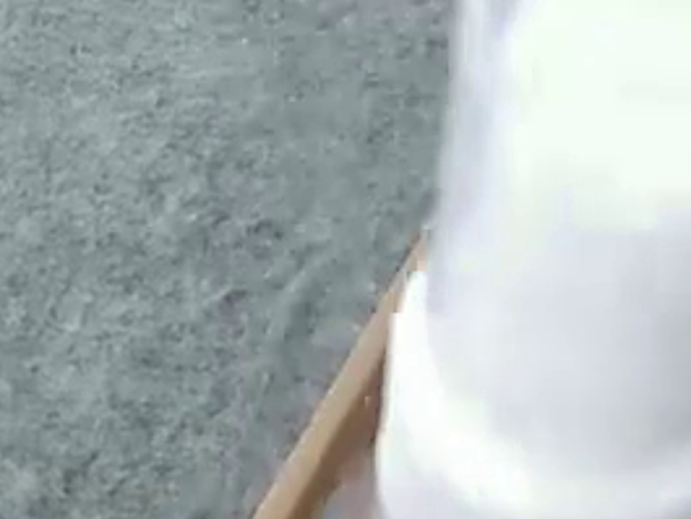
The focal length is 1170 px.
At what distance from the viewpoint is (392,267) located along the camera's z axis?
0.801ft

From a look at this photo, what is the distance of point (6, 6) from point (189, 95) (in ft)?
0.227

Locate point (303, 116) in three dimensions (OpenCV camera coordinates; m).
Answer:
(-0.009, -0.033, 0.280)

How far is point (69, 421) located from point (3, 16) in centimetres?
13.6

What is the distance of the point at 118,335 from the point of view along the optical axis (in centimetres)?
24.9

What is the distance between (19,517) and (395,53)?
0.451ft

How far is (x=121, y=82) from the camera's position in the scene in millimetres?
301

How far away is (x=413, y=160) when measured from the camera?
0.865 ft

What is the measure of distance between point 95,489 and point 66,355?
34 mm

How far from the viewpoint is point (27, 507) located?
0.226 m

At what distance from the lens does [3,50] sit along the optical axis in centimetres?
31.8

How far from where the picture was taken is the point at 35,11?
1.068ft

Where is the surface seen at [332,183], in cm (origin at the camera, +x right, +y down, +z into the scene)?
(-0.3, -1.7, 26.4)

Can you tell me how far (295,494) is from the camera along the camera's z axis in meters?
0.154

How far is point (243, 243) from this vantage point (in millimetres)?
258

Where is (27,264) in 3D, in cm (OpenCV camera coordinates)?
(-7.0, 0.2, 26.7)
